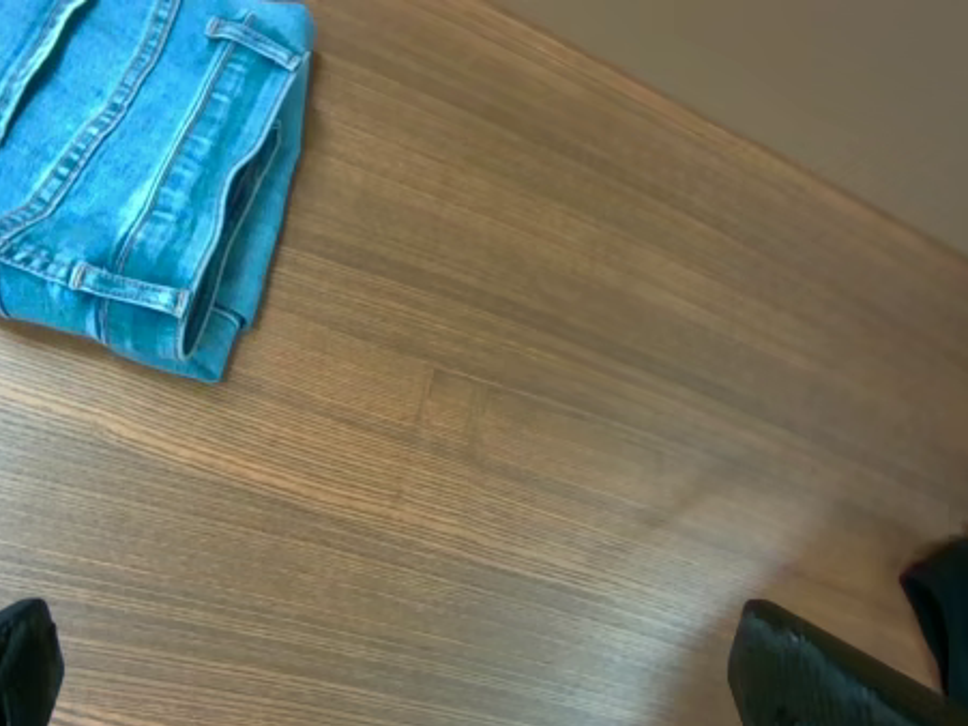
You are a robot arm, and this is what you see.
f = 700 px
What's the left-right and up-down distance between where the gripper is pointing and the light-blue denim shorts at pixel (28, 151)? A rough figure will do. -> left: 0.17 meters, then up: 0.03 meters
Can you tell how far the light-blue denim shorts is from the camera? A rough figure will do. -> 0.32 meters
